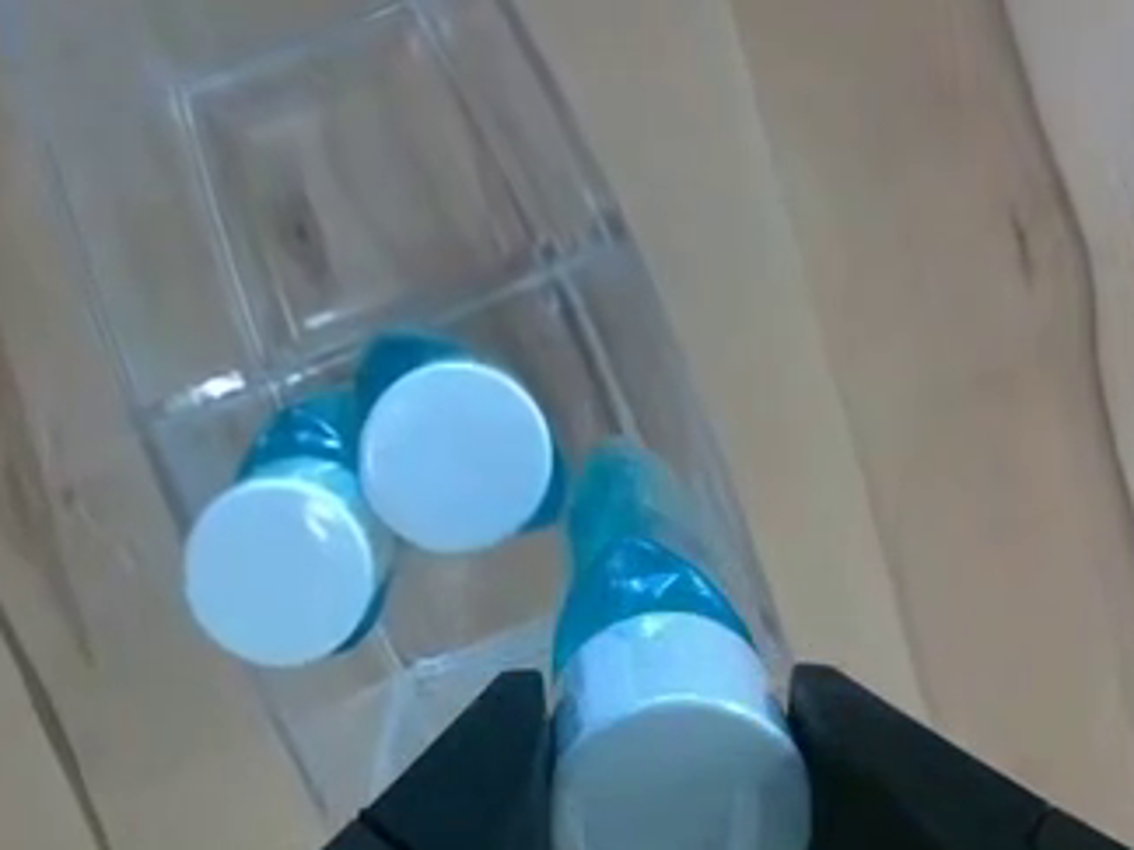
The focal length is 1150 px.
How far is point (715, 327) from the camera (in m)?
0.229
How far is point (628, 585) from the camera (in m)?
0.116
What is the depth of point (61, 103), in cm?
20.9
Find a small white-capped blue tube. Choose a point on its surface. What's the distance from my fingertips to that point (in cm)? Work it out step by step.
Where the fingertips would meet: at (687, 734), depth ~ 10.9 cm
Small white-capped blue tube: at (463, 480), depth ~ 13.3 cm
Forward = object depth - fingertip depth = 13.3 - 10.9 = 2.4 cm
Right of the fingertips ~ -2.4 cm
Down from the fingertips ~ -2.5 cm
Distance = sqrt(forward**2 + right**2 + down**2) = sqrt(2.4**2 + (-2.4)**2 + (-2.5)**2) = 4.2 cm
